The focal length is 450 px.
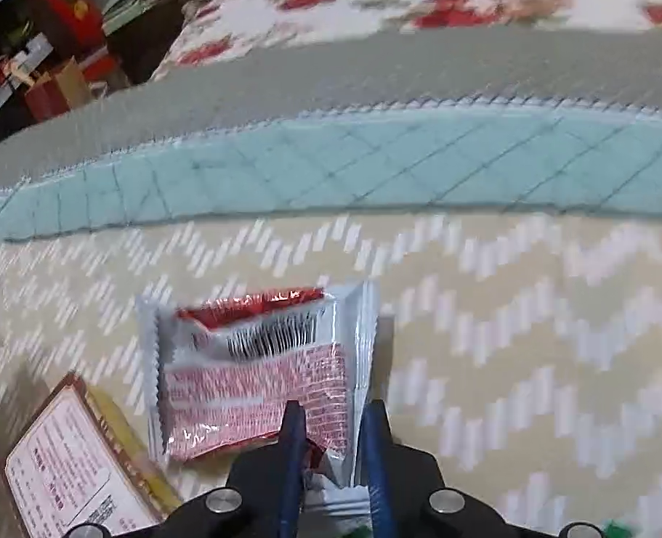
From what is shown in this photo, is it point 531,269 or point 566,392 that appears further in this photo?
point 531,269

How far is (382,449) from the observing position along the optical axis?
9.4 centimetres

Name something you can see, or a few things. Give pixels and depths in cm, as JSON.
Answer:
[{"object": "crinkled red-and-silver wrapper", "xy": [261, 372], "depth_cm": 14.0}]

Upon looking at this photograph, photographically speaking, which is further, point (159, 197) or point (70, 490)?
point (159, 197)

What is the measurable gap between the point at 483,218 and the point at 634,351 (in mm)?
81

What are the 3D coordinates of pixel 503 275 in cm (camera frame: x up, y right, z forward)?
(-0.2, 6.3, 15.6)

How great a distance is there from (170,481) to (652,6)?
2.270ft

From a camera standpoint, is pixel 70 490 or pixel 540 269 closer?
pixel 70 490

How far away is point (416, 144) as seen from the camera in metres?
0.220

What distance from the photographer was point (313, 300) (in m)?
0.145

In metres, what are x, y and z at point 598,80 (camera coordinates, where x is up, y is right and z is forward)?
(0.121, 0.164, 0.225)

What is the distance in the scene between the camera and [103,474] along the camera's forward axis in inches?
4.73

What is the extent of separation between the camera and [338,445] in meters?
0.121

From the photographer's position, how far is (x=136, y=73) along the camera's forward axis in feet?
5.621

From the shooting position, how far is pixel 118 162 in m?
0.317

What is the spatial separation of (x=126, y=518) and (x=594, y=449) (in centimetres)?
14.2

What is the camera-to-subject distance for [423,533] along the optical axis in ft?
0.223

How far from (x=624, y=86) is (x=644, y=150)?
7.2 cm
